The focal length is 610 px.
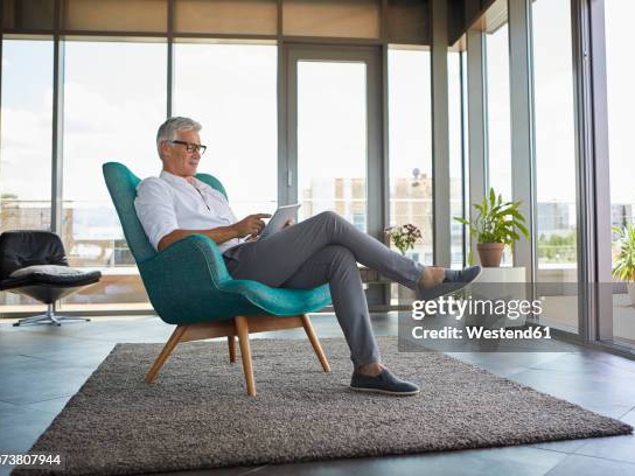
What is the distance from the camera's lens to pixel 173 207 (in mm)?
2409

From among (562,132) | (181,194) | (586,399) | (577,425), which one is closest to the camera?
(577,425)

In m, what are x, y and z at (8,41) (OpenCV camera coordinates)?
(-2.67, -1.70, 5.33)

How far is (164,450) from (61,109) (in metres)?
4.57

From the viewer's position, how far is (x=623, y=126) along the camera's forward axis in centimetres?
305

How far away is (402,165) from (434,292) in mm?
3487

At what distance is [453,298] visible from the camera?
493cm

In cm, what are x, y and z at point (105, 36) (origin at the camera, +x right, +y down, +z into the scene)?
(-185, -176, 538)

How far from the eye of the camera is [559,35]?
3.62 m

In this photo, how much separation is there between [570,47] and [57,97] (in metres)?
4.12

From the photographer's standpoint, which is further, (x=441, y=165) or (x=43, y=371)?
(x=441, y=165)

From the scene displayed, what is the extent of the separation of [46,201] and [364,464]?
15.3 ft

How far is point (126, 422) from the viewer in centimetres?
176

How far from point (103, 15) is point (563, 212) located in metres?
4.20

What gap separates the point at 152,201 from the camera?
229cm

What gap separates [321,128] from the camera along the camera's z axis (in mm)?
5501

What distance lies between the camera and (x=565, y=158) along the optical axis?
11.6 ft

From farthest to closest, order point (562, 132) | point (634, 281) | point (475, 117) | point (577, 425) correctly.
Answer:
point (475, 117), point (562, 132), point (634, 281), point (577, 425)

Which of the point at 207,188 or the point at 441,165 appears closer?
the point at 207,188

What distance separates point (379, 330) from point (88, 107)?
10.7ft

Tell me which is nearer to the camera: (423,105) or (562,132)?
(562,132)

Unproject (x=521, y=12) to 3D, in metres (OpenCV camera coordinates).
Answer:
(1.40, -1.56, 4.15)

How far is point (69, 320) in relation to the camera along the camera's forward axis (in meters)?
4.88
